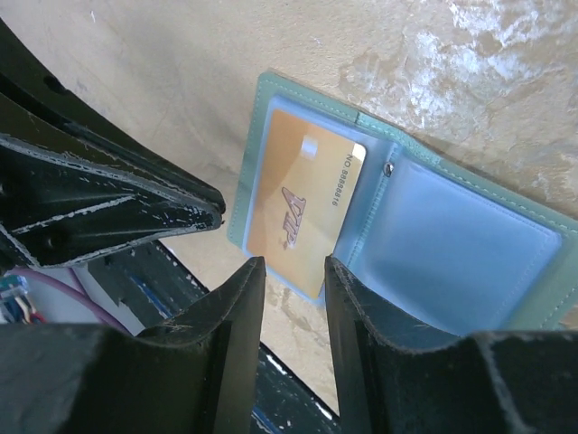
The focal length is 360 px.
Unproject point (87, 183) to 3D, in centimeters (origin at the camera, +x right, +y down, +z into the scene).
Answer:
(-8.1, -1.5, 13.7)

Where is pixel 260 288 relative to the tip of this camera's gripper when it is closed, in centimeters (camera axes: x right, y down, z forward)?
(-1.1, 0.6, -2.2)

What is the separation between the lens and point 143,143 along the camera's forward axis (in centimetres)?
26.8

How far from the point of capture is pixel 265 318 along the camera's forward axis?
24.0 cm

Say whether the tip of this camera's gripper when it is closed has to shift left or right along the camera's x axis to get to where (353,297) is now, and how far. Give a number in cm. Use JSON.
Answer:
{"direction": "right", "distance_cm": 1.7}

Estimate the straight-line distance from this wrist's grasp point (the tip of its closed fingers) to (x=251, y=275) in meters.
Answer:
0.034

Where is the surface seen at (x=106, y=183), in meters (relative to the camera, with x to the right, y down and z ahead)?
(-0.074, -0.015, 0.138)

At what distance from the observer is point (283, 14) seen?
6.39 inches

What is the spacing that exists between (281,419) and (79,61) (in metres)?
0.326

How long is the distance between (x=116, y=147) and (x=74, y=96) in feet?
0.088

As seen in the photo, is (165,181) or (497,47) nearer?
(497,47)

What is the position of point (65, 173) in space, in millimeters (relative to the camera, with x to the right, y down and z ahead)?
(-88, -19, 134)

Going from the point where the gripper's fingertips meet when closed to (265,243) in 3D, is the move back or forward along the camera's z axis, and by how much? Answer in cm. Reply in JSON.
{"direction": "forward", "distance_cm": 5.0}

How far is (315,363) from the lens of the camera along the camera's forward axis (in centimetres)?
22.3

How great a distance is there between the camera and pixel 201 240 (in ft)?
0.852

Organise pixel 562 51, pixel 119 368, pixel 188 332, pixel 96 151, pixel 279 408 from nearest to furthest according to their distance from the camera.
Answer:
pixel 119 368, pixel 188 332, pixel 562 51, pixel 96 151, pixel 279 408

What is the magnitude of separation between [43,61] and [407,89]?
356 millimetres

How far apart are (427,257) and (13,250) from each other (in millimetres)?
166

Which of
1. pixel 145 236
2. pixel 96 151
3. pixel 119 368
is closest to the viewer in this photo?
pixel 119 368

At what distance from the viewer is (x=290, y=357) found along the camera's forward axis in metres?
0.237

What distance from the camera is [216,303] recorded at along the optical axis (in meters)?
0.093

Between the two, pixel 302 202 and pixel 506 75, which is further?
pixel 302 202

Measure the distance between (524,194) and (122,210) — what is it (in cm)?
15.6

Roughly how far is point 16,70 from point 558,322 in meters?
0.213

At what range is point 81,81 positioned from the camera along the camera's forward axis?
0.978 ft

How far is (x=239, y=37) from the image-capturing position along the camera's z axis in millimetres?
182

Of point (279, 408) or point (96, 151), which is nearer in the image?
point (96, 151)
